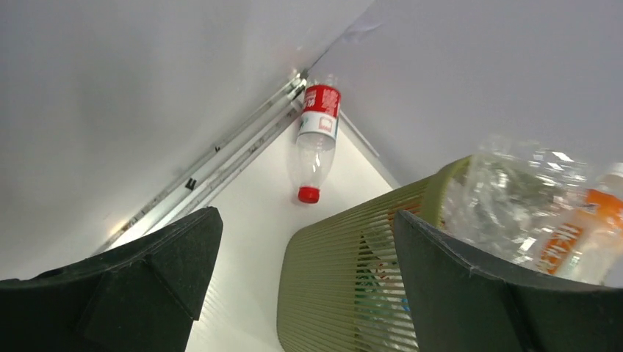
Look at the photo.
Query: Distance of pixel (436, 206) from the lens (millimetres)?
Result: 241 millimeters
Query: What is the depth value of pixel (458, 116) (millimetres)?
Result: 486 millimeters
Query: From this vantage point, how far off is pixel (308, 123) (millimetres)?
Result: 501 millimeters
Query: Which is at a greater distance from the camera, pixel (397, 294) or pixel (207, 164)?
Result: pixel (207, 164)
Query: Judge whether pixel (591, 207) lies more than 130 millimeters away from the camera. Answer yes or no.
Result: yes
Query: How far away does pixel (500, 64) sit from the point where this was shot (millimetres)?
Result: 405 millimeters
